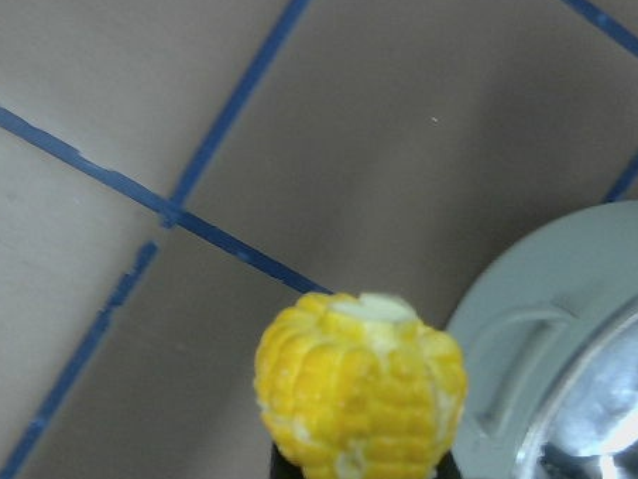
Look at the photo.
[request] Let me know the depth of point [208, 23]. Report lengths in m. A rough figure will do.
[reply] Approx. 0.36 meters
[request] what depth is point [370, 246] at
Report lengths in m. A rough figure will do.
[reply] Approx. 0.41 meters
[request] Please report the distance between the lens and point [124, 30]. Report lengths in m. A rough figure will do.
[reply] Approx. 0.35 meters
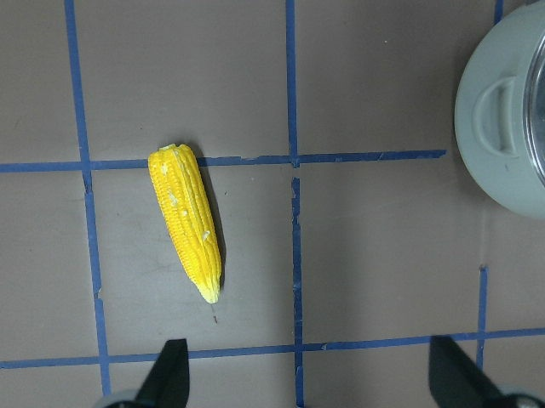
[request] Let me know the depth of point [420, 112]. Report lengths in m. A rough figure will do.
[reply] Approx. 0.47 meters
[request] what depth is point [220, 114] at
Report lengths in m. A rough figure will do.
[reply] Approx. 0.45 meters
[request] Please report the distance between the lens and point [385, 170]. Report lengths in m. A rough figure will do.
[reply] Approx. 0.47 meters
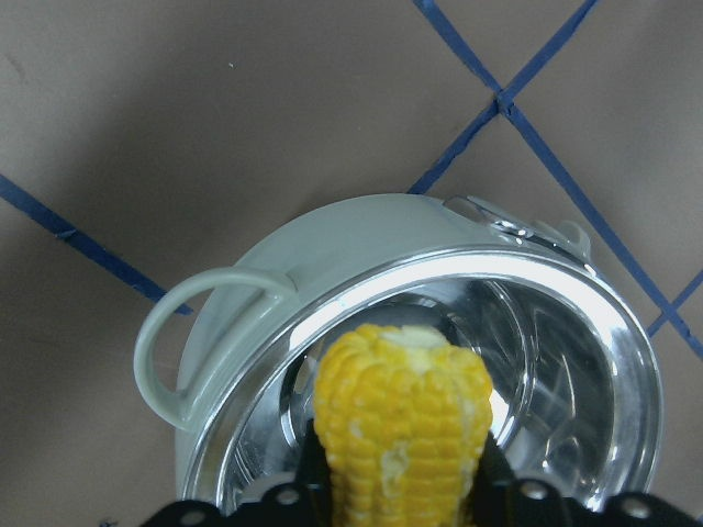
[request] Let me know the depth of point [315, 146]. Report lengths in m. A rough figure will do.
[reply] Approx. 0.31 meters
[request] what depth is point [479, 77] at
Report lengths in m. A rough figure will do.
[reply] Approx. 0.32 meters
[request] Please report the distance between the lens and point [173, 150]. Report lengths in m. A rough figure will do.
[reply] Approx. 0.29 meters
